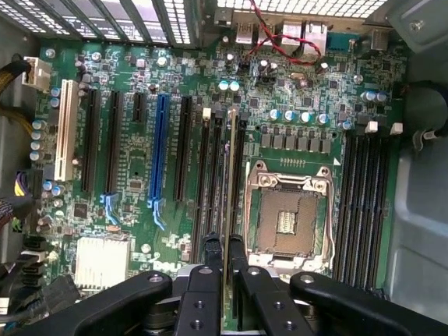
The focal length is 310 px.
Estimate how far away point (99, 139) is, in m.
0.27
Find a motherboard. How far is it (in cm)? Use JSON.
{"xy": [164, 146], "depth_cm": 26.8}
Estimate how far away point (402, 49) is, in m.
0.26
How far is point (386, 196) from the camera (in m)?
0.26
